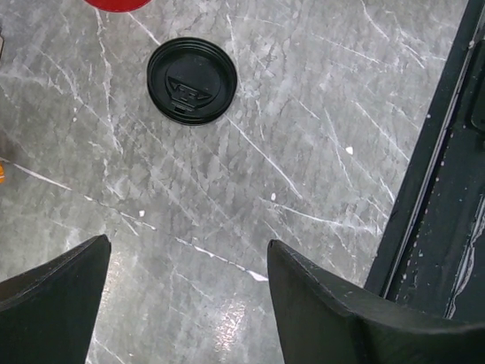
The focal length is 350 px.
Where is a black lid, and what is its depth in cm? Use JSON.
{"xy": [190, 74], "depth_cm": 36.3}
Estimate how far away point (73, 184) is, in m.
0.357
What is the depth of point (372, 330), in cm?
6.1
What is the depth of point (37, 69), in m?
0.364
